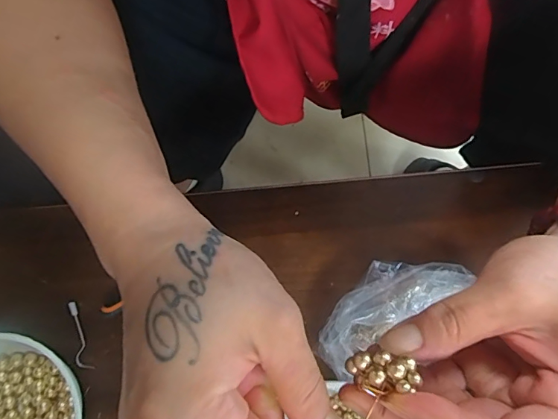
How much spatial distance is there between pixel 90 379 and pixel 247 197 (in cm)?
18.2

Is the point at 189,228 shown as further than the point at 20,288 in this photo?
No

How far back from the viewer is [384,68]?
1.472ft

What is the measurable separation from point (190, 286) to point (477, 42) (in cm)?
33.8

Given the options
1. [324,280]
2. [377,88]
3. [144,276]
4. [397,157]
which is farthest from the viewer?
[397,157]

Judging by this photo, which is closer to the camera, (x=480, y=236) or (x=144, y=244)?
(x=144, y=244)

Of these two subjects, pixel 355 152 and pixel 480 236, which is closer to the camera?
pixel 480 236

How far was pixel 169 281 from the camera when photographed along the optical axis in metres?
0.153

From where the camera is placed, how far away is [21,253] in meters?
0.346

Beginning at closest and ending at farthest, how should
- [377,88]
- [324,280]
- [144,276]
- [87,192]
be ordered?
1. [144,276]
2. [87,192]
3. [324,280]
4. [377,88]

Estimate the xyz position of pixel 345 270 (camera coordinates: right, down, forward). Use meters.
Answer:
(0.051, 0.047, 0.333)

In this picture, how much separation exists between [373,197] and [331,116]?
53.2 cm

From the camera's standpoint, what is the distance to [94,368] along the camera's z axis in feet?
1.068

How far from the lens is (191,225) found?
17.4 centimetres

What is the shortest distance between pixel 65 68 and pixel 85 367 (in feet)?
0.743

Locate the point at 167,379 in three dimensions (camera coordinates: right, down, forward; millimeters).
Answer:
(-35, 54, 137)

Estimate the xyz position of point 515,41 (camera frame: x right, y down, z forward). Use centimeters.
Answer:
(19.7, -14.0, 35.9)

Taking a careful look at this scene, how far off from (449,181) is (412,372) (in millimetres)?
210

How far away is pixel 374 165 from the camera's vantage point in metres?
0.819

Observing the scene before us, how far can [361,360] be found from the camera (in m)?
0.177

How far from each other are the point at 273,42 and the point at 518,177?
9.47 inches

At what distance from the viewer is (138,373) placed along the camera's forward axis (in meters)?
0.143

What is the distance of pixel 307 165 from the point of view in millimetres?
828
